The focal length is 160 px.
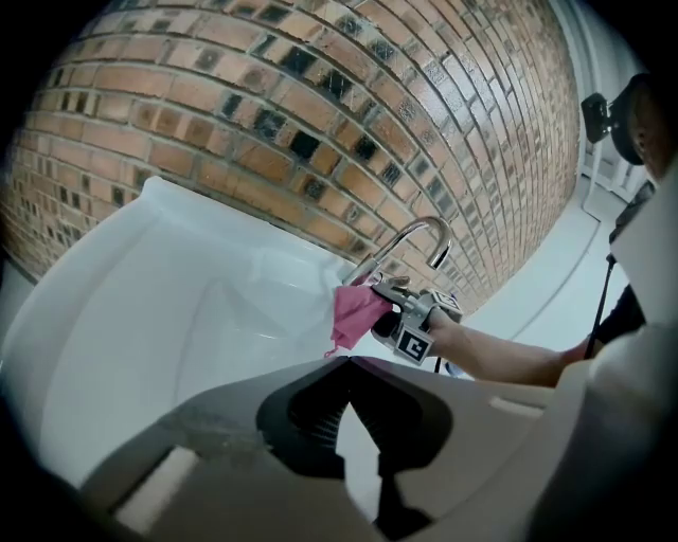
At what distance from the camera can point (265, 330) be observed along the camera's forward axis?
0.264 metres

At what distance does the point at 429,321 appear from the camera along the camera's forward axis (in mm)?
248

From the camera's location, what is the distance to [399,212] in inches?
15.55

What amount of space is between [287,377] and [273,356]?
0.233 meters

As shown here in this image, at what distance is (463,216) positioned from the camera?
0.442 m

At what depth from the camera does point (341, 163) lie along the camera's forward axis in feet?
0.928

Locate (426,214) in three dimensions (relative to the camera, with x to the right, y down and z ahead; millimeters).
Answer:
(244, -171, 416)

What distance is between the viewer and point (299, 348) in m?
0.291

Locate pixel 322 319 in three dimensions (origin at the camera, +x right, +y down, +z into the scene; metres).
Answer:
(-0.043, 0.101, 0.343)

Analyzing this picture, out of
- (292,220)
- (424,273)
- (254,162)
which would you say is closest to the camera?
(254,162)

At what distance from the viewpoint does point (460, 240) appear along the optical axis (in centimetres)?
50.8

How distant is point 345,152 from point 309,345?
1.287 feet

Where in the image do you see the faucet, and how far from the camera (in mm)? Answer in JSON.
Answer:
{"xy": [444, 238], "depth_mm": 227}

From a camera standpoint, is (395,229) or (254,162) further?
(395,229)

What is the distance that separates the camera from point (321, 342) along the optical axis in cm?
32.4

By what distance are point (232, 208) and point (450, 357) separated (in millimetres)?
499

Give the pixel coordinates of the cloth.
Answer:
(356, 313)

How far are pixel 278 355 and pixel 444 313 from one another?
30.7 cm

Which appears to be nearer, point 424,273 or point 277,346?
point 277,346
